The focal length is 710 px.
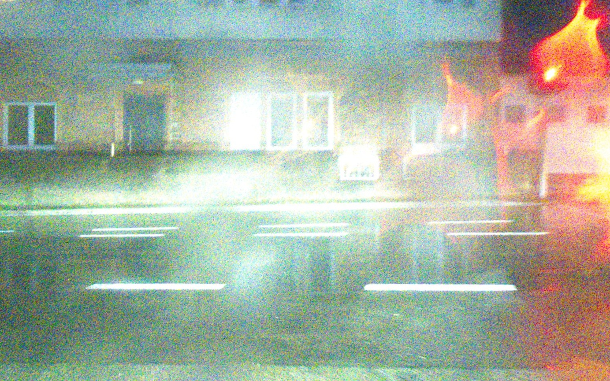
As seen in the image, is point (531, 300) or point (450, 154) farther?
point (450, 154)

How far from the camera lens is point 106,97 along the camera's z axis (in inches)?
770

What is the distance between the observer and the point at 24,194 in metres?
16.8

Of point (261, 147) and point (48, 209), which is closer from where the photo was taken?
point (48, 209)

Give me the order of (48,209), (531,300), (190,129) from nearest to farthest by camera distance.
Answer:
1. (531,300)
2. (48,209)
3. (190,129)

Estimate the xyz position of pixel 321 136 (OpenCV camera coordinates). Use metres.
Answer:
(0.47, -1.42, 19.62)

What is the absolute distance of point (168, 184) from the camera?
1680 centimetres

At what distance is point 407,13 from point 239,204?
23.6 feet

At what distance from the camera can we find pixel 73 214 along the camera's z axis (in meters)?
16.4

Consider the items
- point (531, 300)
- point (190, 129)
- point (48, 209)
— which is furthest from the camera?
point (190, 129)

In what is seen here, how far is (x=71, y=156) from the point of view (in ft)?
64.4

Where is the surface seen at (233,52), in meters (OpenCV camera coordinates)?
(-1.95, -3.58, 19.28)

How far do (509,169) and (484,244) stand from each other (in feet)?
11.6

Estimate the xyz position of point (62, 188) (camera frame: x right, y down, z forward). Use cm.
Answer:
(-576, -5, 1681)

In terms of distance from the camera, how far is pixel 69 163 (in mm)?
16727

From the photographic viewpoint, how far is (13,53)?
1949 cm

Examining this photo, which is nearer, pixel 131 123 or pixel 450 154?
pixel 450 154

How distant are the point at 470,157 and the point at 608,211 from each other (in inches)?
407

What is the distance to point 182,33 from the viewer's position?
19173mm

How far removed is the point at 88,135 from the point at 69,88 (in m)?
1.33

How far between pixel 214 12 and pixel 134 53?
2.51 meters

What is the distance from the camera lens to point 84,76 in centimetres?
1968

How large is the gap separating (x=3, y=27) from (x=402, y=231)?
12068 mm
